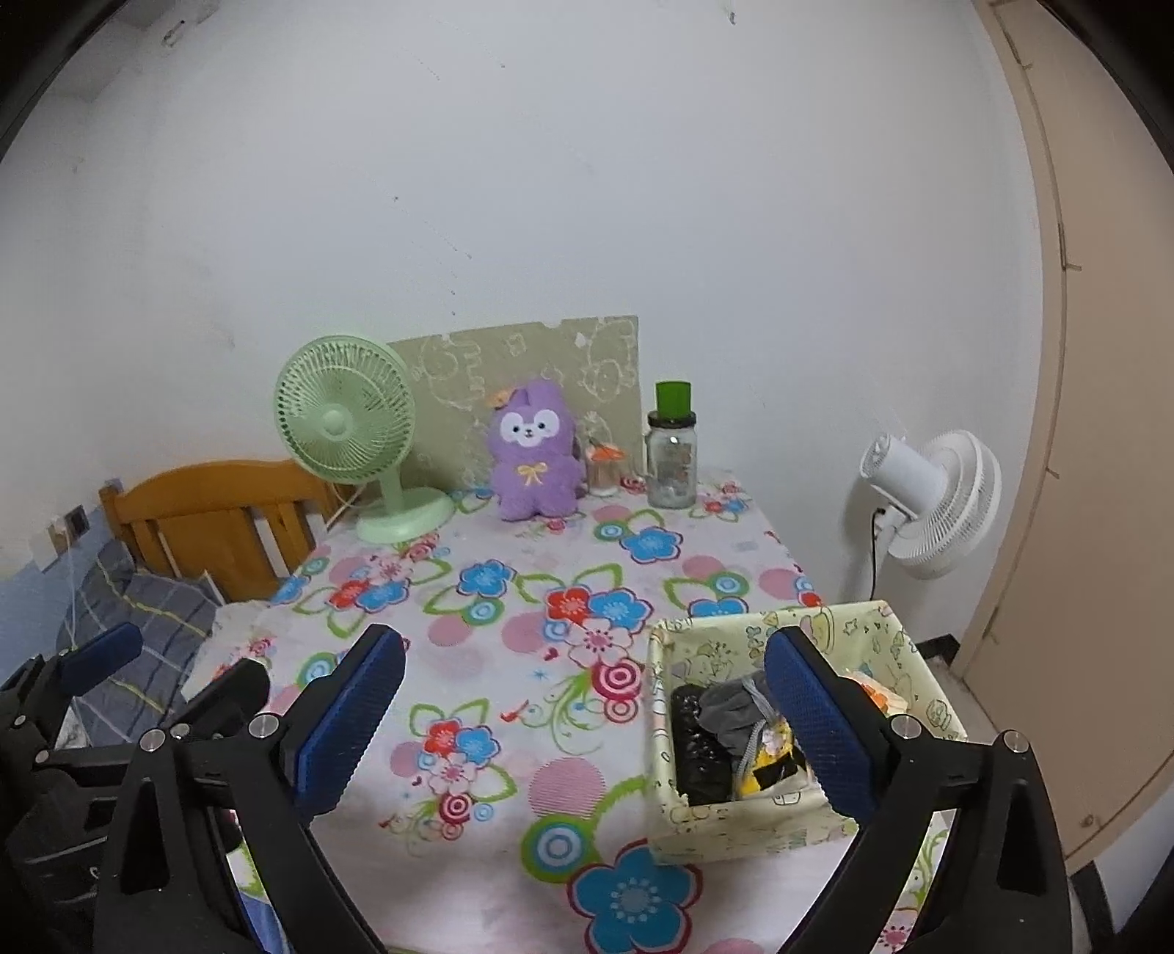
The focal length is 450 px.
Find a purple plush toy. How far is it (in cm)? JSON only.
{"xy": [540, 475], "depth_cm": 67.8}
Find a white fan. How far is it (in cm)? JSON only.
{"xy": [943, 488], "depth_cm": 61.6}
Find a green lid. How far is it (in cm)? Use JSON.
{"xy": [674, 395], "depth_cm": 62.8}
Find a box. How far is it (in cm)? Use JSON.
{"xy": [866, 637], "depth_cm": 31.1}
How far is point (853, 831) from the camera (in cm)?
21.0
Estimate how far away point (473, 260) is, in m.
0.658
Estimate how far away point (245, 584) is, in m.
0.892
